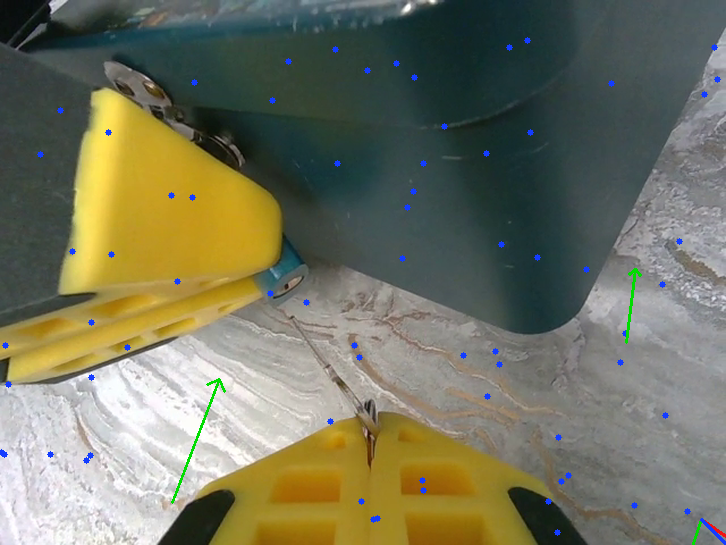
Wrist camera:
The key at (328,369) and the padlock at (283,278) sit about 0.063 m from each other.
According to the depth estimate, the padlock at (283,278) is 0.101 m from the camera.
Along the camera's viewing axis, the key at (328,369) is 0.155 m out.
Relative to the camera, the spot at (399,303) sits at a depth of 0.157 m.
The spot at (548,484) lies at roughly 0.119 m from the camera.
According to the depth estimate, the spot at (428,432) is 0.082 m from the camera.
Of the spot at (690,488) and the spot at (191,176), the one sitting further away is the spot at (690,488).
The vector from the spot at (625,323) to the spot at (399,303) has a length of 0.070 m.
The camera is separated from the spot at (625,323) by 0.127 m.
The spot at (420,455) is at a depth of 0.074 m.
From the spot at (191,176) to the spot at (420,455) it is 0.063 m.
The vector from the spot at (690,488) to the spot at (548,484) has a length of 0.032 m.
